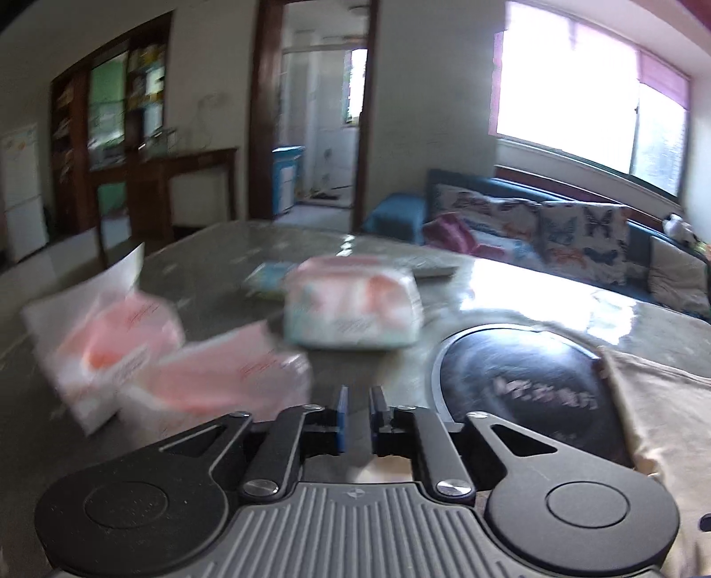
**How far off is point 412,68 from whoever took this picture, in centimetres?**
155 centimetres or so.

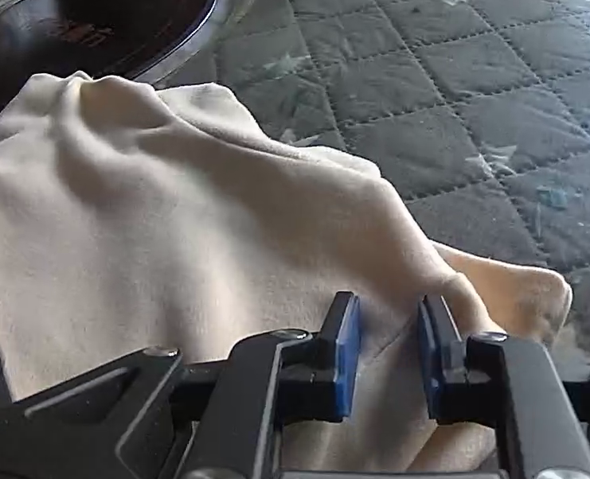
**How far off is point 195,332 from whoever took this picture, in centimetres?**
16 centimetres or so.

